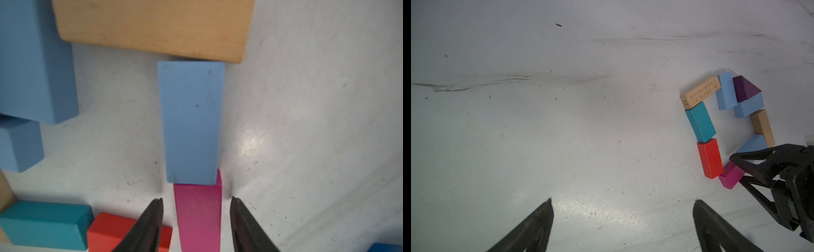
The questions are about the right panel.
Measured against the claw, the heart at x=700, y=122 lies right.
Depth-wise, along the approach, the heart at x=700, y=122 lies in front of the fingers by 14.9 centimetres.
